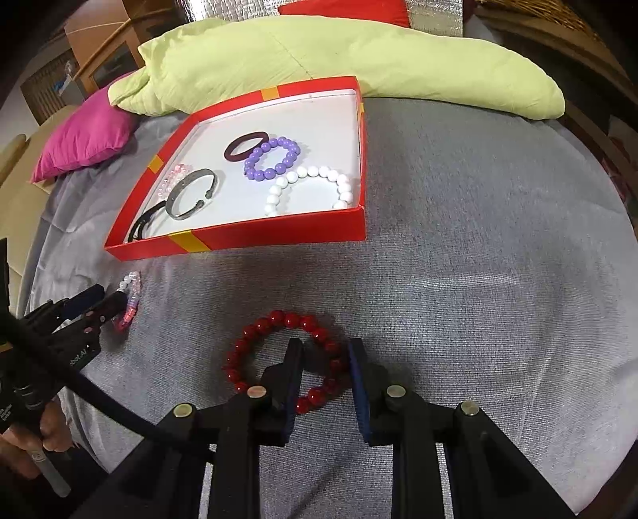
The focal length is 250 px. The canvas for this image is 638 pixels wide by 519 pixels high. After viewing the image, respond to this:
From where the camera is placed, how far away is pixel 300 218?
0.452 ft

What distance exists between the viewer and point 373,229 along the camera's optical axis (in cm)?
16.0

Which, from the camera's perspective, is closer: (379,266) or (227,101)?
(379,266)

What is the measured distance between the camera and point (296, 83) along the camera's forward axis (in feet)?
0.85

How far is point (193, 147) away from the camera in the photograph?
273mm

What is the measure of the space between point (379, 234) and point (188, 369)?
0.15 m

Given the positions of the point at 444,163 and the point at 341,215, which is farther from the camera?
the point at 444,163

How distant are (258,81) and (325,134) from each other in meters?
0.19

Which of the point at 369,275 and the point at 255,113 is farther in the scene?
the point at 255,113

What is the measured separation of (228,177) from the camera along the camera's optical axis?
0.21 m

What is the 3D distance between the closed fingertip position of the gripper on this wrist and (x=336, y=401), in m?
0.03

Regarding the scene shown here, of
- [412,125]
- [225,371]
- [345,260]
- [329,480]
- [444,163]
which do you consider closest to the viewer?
[329,480]

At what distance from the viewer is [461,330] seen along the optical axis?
12.1 centimetres

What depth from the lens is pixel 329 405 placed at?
0.12 m

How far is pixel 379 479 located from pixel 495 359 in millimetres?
91

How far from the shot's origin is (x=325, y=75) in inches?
10.16

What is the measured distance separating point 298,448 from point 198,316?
0.11 meters

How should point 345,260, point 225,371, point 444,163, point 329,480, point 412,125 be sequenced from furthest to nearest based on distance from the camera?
1. point 412,125
2. point 444,163
3. point 345,260
4. point 225,371
5. point 329,480

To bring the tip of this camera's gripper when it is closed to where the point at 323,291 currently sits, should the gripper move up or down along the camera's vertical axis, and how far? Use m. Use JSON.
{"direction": "up", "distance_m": 0.031}

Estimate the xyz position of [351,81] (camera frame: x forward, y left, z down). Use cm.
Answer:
(24.8, -3.9, -27.0)

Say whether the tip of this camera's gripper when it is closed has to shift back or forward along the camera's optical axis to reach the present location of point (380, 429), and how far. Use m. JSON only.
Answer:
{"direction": "back", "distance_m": 0.063}

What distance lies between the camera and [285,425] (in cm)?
6.9

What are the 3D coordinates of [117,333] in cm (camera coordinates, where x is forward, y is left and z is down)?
(16.1, 18.8, 4.7)

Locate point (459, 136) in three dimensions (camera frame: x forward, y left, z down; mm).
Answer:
(204, -150, -160)

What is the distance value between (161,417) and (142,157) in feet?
1.61

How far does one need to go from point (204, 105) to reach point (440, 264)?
43.5 cm

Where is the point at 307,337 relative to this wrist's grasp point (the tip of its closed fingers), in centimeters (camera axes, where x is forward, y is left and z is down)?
(0.5, 1.0, -0.5)
